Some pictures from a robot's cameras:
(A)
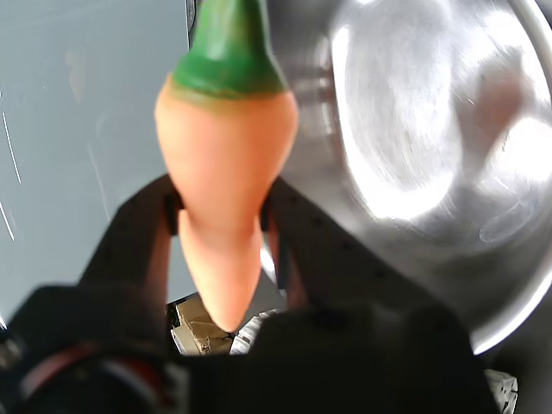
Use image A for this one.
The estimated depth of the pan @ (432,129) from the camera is 0.206 m.
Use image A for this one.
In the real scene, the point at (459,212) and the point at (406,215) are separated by 0.040 m, point to point.
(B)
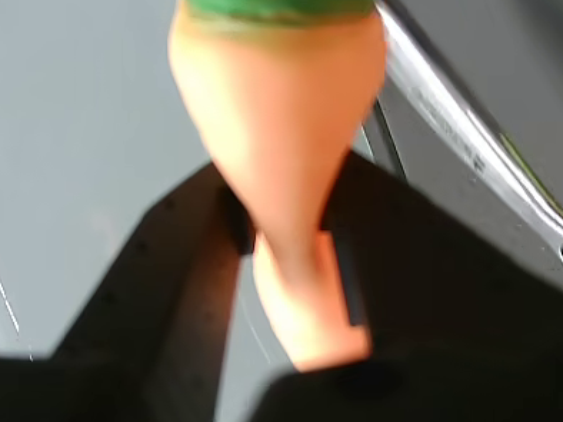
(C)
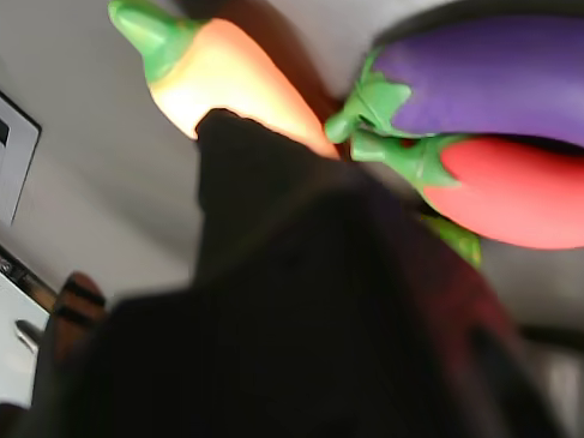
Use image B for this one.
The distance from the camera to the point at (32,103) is 0.515 m.
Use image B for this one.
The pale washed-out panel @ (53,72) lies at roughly 0.521 m from the camera.
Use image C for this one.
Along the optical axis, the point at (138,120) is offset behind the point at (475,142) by 0.082 m.
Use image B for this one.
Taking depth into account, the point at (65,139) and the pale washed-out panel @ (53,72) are 0.064 m apart.
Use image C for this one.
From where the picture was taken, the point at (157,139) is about 0.263 m away.
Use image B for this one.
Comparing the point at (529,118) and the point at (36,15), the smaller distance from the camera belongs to the point at (529,118).
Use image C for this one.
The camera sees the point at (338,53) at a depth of 0.194 m.
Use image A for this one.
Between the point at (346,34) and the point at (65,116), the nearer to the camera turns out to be the point at (346,34).
